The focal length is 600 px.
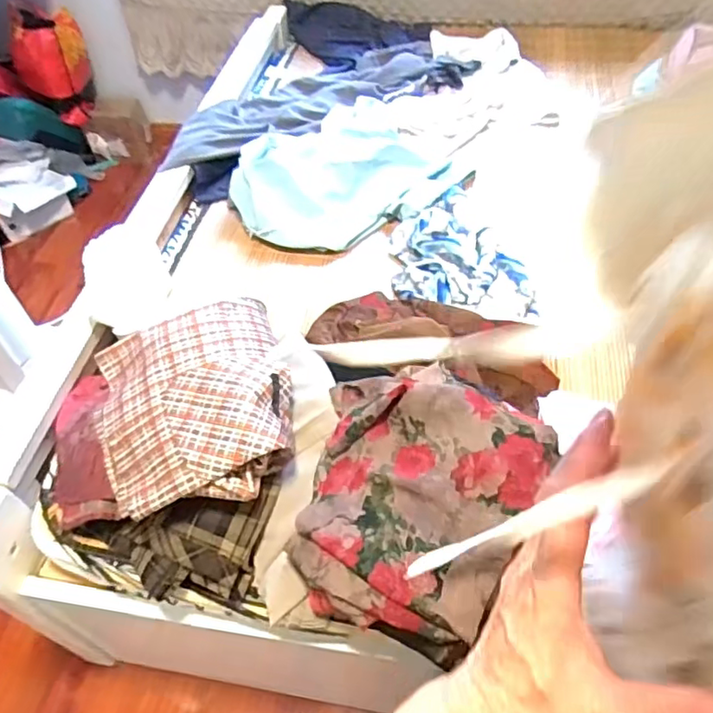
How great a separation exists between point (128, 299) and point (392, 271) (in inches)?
16.85

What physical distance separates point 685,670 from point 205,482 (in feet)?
1.53

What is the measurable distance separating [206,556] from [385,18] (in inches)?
58.51

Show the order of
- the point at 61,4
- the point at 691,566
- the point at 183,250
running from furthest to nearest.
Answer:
the point at 61,4
the point at 183,250
the point at 691,566

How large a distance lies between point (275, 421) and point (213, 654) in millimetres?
567

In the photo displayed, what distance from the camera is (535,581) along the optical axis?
26.9 centimetres

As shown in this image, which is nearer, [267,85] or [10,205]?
[267,85]

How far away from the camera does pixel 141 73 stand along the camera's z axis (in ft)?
6.06

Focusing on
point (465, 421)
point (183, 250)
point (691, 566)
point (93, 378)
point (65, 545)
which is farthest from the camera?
point (183, 250)

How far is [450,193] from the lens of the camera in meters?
1.10

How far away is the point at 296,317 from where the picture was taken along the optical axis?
0.94m

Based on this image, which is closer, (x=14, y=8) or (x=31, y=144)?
(x=14, y=8)

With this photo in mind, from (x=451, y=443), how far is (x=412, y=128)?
0.83 metres

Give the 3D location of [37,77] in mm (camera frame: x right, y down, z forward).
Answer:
(-891, -780, 1684)

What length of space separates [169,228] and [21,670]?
0.84 meters

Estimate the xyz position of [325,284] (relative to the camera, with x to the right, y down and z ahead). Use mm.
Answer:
(-51, -121, 1008)

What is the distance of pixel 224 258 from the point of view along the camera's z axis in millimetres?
1028

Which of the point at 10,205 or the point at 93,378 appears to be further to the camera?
the point at 10,205

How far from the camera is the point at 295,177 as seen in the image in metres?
1.06

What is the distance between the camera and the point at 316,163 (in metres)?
1.06

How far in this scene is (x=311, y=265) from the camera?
1.04 meters

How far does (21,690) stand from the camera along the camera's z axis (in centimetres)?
106.9

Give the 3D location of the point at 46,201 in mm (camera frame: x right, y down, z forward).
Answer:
(-888, -444, 1724)
